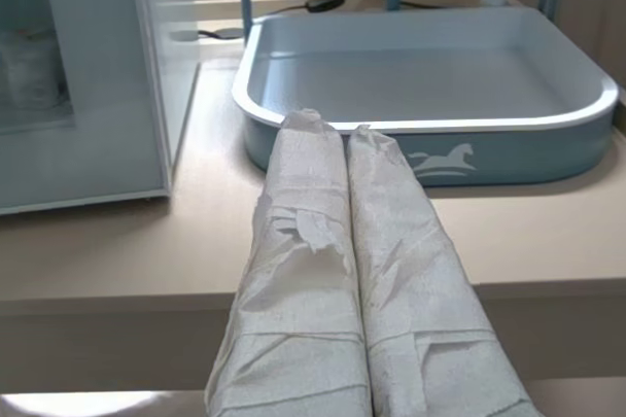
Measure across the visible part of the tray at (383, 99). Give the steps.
Real size ≈ 32.7 cm
Opposite edges: (239, 106), (618, 90)
Size in the image = √((618 - 239)² + (106 - 90)²) = 379 px
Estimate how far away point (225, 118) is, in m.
0.694
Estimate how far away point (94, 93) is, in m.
0.498
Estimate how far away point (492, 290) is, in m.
0.456
